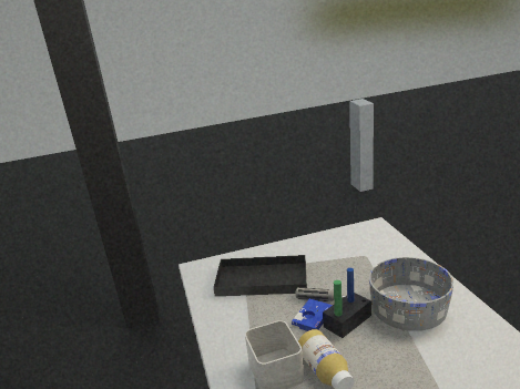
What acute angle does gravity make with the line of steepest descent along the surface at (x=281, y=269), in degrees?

89 degrees

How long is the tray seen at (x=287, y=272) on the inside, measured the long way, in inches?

7.0 inches

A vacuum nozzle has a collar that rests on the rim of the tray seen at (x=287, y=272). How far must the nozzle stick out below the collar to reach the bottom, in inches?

0.8 inches

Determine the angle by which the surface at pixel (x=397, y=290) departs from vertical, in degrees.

88 degrees

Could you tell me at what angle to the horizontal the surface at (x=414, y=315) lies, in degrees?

85 degrees

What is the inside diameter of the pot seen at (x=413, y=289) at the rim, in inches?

5.2 inches

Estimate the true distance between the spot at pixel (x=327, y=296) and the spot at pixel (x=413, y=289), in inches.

6.3 inches

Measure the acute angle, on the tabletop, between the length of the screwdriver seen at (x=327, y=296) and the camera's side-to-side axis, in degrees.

14 degrees

